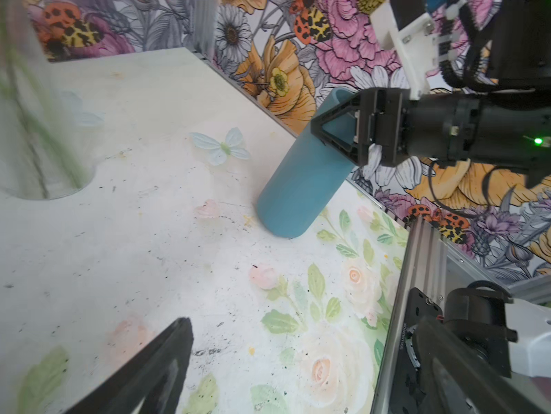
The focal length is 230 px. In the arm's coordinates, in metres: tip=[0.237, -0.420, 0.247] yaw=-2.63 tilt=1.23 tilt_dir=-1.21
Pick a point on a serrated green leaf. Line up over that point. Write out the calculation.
Serrated green leaf: at (280, 322)
Where the gripper would land: (218, 391)
Error right in the image ≈ 0.064 m
Error up in the image ≈ 0.071 m
Image right, in the arm's axes = (cos(yaw), sin(yaw)) = (cos(-2.63), sin(-2.63)) = (-0.872, -0.490)
Image up, in the arm's axes = (-sin(yaw), cos(yaw)) = (0.490, -0.872)
Move = error right × image right + error up × image up = 0.064 × (-0.872, -0.490) + 0.071 × (0.490, -0.872) = (-0.021, -0.093) m
New position = tip + move = (0.237, -0.420) + (-0.021, -0.093) = (0.216, -0.513) m
Length of the move = √((-0.021)² + (-0.093)²) = 0.095 m
Lined up to begin with (within 0.02 m)? 0.095 ≥ 0.02, so no
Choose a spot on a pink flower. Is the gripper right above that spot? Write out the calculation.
Pink flower: at (264, 276)
Where the gripper would land: (218, 391)
Error right in the image ≈ 0.034 m
Error up in the image ≈ 0.126 m
Image right, in the arm's axes = (cos(yaw), sin(yaw)) = (cos(-2.63), sin(-2.63)) = (-0.872, -0.490)
Image up, in the arm's axes = (-sin(yaw), cos(yaw)) = (0.490, -0.872)
Move = error right × image right + error up × image up = 0.034 × (-0.872, -0.490) + 0.126 × (0.490, -0.872) = (0.032, -0.127) m
New position = tip + move = (0.237, -0.420) + (0.032, -0.127) = (0.269, -0.547) m
Length of the move = √(0.032² + (-0.127)²) = 0.131 m
Lined up (within 0.02 m)? 0.131 ≥ 0.02, so no
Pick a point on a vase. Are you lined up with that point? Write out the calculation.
Vase: at (37, 163)
Where the gripper would land: (218, 391)
Error right in the image ≈ -0.245 m
Error up in the image ≈ 0.174 m
Image right, in the arm's axes = (cos(yaw), sin(yaw)) = (cos(-2.63), sin(-2.63)) = (-0.872, -0.490)
Image up, in the arm's axes = (-sin(yaw), cos(yaw)) = (0.490, -0.872)
Move = error right × image right + error up × image up = -0.245 × (-0.872, -0.490) + 0.174 × (0.490, -0.872) = (0.299, -0.032) m
New position = tip + move = (0.237, -0.420) + (0.299, -0.032) = (0.536, -0.452) m
Length of the move = √(0.299² + (-0.032)²) = 0.301 m
Lined up (within 0.02 m)? 0.301 ≥ 0.02, so no
